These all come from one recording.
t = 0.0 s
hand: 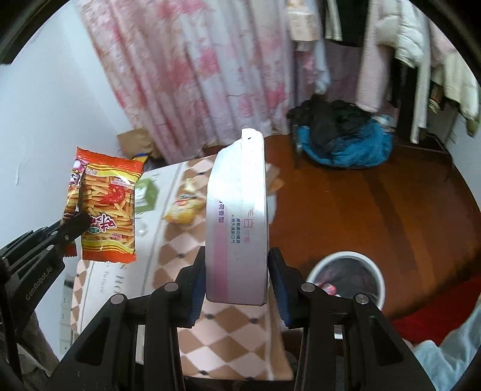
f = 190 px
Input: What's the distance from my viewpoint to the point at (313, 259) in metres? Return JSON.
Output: {"answer_m": 0.740}
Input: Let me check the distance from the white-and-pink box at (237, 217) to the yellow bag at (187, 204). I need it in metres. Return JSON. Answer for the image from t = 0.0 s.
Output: {"answer_m": 0.326}
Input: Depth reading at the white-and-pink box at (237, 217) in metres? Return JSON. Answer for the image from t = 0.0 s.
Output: {"answer_m": 0.101}
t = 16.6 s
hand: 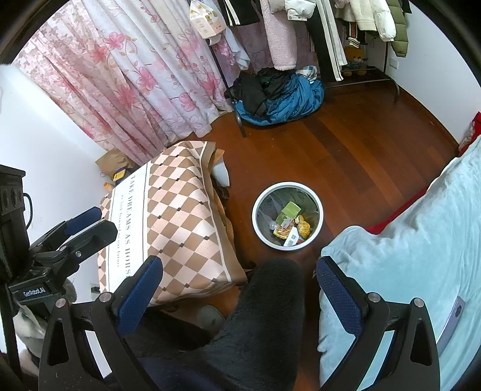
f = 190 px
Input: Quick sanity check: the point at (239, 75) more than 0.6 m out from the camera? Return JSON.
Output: {"answer": true}
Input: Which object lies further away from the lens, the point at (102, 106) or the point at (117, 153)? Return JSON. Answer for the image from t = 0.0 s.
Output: {"answer": "point at (117, 153)"}
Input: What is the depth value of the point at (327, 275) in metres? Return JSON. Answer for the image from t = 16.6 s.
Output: {"answer_m": 0.094}
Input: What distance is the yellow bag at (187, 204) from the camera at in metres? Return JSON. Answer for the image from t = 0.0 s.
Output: {"answer_m": 0.405}
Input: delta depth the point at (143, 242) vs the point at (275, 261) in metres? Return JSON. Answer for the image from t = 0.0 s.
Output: {"answer_m": 0.320}
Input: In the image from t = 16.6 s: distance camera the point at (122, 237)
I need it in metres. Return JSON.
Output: {"answer_m": 0.621}
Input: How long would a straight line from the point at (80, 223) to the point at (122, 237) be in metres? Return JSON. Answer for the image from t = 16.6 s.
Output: {"answer_m": 0.535}
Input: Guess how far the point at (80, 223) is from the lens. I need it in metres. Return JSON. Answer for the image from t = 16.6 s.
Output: {"answer_m": 0.168}
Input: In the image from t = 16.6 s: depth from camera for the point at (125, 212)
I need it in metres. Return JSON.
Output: {"answer_m": 0.668}
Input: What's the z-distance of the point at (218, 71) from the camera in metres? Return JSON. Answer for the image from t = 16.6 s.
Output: {"answer_m": 1.036}
